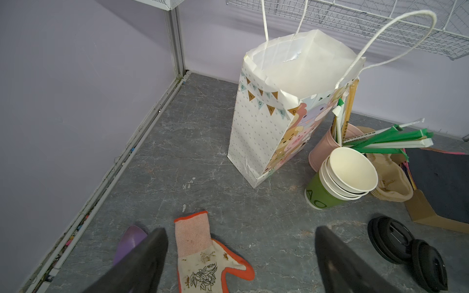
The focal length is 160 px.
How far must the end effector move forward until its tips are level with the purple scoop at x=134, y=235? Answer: Measured along the approach axis, the fingertips are short of the purple scoop at x=134, y=235 by 14.5 centimeters.
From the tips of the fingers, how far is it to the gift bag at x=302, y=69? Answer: The gap between the jaw tips and the gift bag at x=302, y=69 is about 40.4 centimeters.
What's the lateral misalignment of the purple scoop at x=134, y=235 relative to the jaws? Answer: Laterally, the purple scoop at x=134, y=235 lies away from the gripper tips by 19.6 centimeters left.
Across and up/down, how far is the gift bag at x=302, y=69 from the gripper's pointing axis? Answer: The alignment correction needed for the gift bag at x=302, y=69 in the end effector's frame is 15.7 centimeters right and 5.9 centimeters up.
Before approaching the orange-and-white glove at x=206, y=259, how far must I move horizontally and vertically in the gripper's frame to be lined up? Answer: To line the gripper up with the orange-and-white glove at x=206, y=259 in its own frame, it should move 5.7 centimeters left and 22.8 centimeters down.
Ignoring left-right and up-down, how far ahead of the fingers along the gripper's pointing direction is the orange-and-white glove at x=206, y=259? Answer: The fingertips would draw level with the orange-and-white glove at x=206, y=259 after a forward move of 11.9 centimeters.
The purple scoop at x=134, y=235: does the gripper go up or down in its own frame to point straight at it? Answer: In the gripper's own frame, the vertical direction toward the purple scoop at x=134, y=235 is down.
